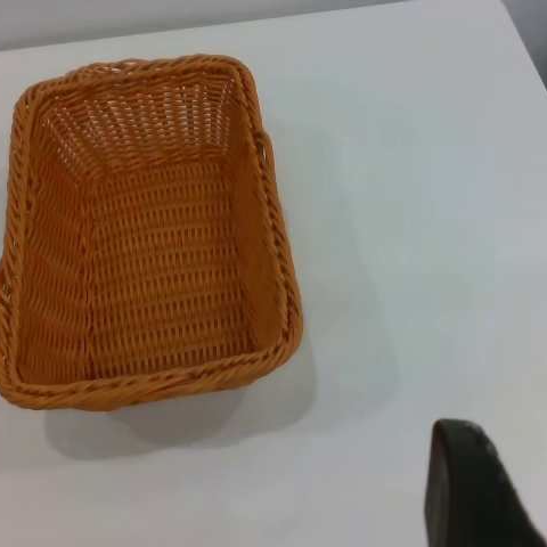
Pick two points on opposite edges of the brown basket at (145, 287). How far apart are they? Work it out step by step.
Real size ≈ 19.4 cm
Edge pixels: (2, 254), (279, 206)
Apparent size = √((279 - 2)² + (254 - 206)²) = 281 px
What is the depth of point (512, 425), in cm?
47.7
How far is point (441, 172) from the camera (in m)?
0.605
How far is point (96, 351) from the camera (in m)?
0.523
